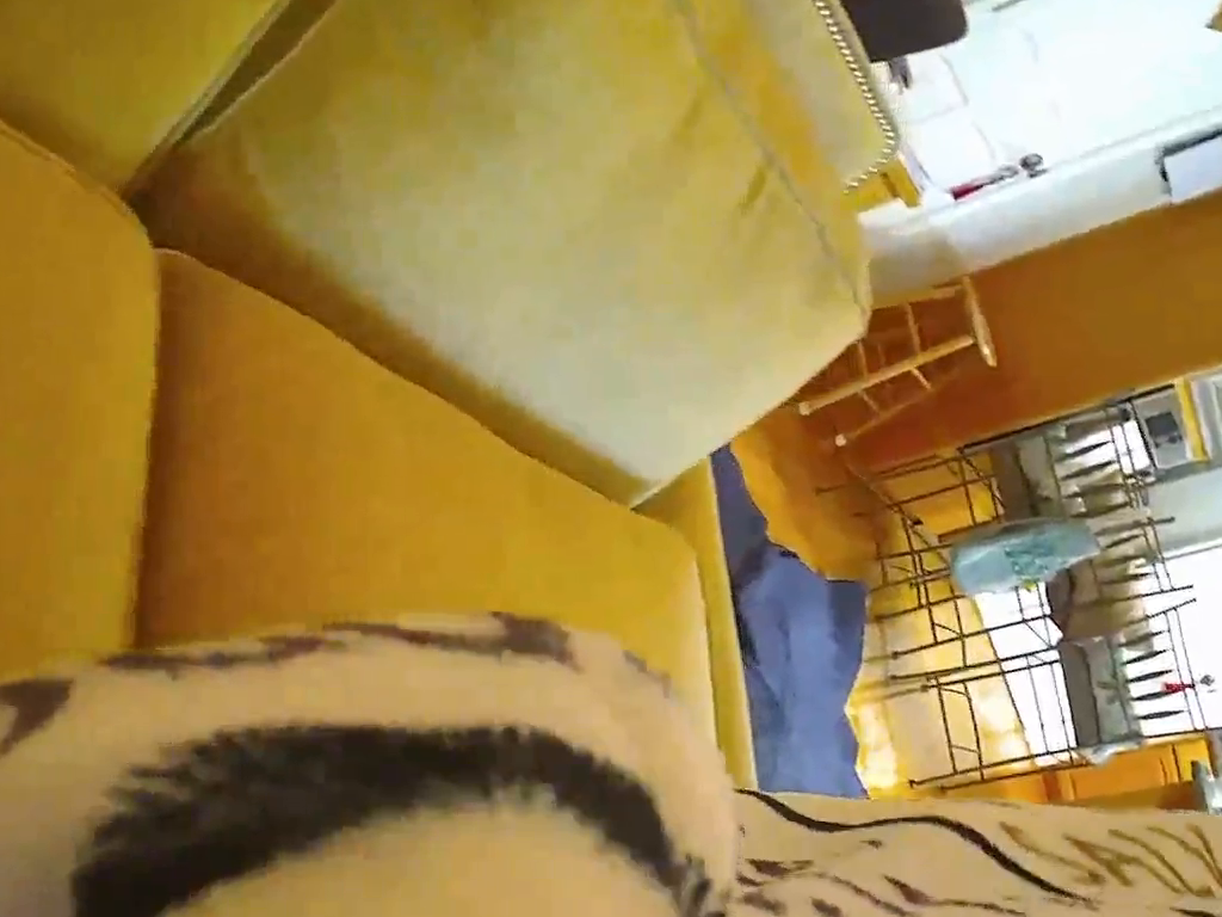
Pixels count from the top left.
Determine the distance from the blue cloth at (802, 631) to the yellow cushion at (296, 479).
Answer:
261.4 cm
